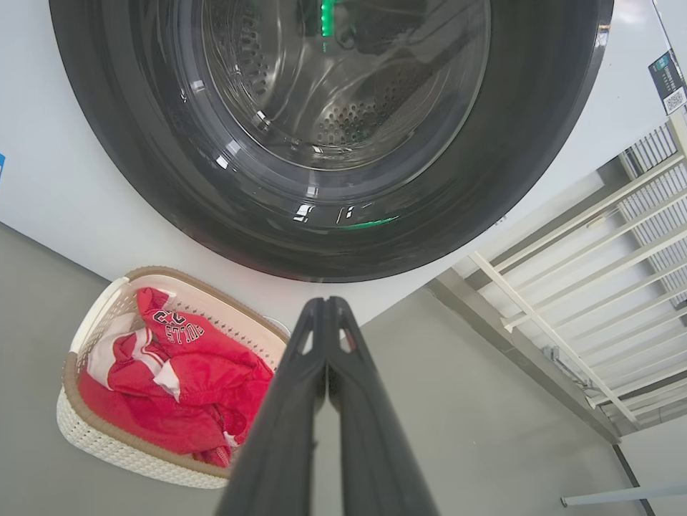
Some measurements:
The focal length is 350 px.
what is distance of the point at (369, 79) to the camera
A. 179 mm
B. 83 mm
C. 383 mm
C
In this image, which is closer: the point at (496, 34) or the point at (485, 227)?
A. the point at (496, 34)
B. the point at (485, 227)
A
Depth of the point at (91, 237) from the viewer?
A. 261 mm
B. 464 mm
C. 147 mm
B
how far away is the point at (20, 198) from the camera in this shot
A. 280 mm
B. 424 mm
B
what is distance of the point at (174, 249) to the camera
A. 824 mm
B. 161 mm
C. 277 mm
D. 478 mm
D
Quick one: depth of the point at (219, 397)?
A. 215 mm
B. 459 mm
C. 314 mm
B
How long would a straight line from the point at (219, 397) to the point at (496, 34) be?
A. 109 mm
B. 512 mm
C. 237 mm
B
